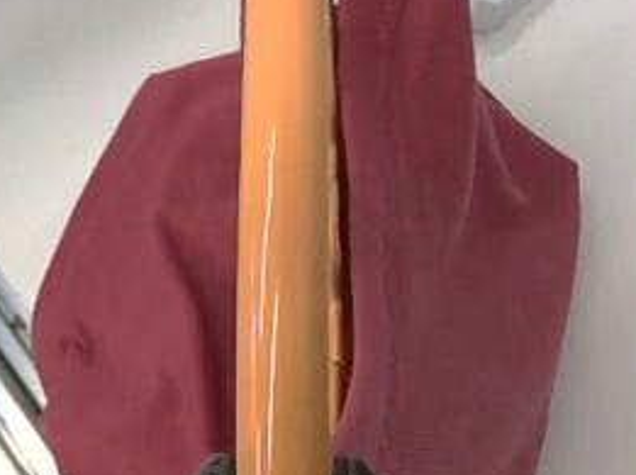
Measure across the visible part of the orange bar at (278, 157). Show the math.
Actual size ~ 1.2 cm
Opposite edges: (242, 157), (335, 157)
Size in pixels = 335 - 242 = 93 px
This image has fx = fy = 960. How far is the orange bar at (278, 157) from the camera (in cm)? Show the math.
Depth = focal length * actual size / size in pixels = 960 * 1.2 / 93 = 12.4 cm
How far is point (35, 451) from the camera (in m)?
0.448
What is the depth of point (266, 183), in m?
0.124
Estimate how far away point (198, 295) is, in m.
0.424
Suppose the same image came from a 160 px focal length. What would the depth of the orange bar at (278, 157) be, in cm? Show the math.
Depth = focal length * actual size / size in pixels = 160 * 1.2 / 93 = 2.1 cm
